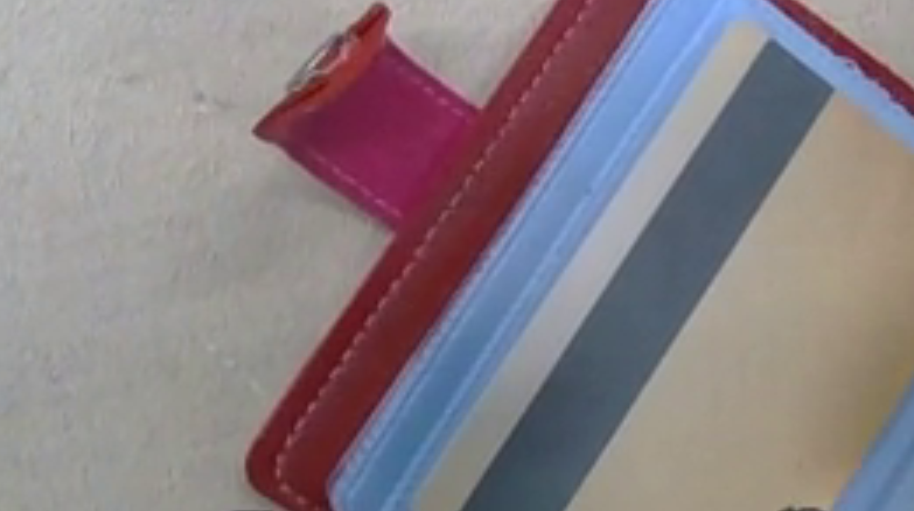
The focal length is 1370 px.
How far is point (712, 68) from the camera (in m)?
0.195
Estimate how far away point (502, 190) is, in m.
0.192
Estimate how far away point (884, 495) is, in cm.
20.7
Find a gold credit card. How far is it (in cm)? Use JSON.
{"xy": [747, 309], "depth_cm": 19.8}
